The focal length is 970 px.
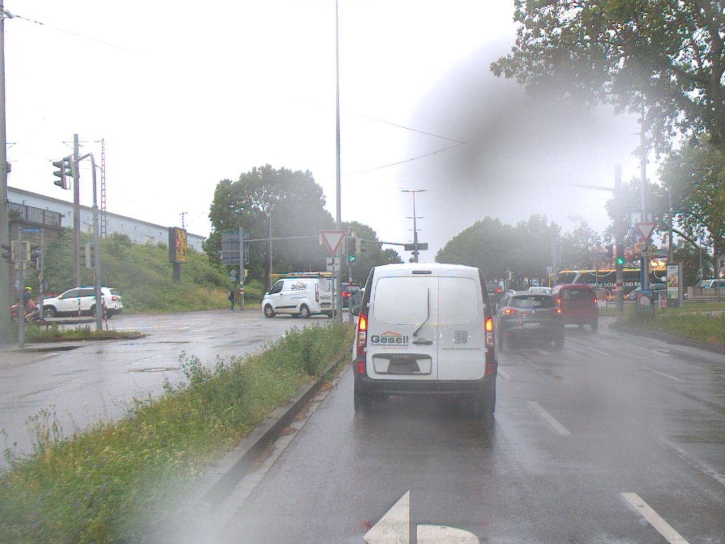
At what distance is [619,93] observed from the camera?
32623 millimetres

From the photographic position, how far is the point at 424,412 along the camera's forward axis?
1097 centimetres

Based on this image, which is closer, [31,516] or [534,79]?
[31,516]

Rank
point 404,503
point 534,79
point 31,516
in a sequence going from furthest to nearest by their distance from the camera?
point 534,79 > point 404,503 > point 31,516

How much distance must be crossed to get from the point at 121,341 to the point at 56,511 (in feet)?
95.5

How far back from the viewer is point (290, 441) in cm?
973

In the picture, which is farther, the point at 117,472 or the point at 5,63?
the point at 5,63

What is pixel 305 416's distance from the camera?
11417mm

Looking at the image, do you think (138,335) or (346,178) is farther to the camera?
(138,335)

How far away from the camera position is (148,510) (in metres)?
5.66

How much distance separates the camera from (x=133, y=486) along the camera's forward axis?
19.7 ft

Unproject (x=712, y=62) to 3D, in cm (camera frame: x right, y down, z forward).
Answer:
(891, -510, 2412)

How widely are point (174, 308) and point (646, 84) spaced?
49.3 meters

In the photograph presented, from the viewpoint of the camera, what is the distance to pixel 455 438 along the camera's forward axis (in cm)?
1085

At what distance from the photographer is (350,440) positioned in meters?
11.0

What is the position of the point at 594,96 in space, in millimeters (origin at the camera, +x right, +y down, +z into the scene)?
(7491, -5414, 30825)

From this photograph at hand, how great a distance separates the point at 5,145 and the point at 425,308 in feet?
84.0

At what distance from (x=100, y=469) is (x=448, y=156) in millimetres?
5995

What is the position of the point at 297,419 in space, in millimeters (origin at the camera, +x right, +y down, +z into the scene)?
(-738, 1607, 11116)

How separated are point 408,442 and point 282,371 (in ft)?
11.1

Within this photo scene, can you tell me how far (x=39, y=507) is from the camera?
5061 millimetres

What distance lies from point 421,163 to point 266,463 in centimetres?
405

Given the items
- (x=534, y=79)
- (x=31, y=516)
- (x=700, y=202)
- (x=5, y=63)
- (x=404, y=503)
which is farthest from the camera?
(x=5, y=63)
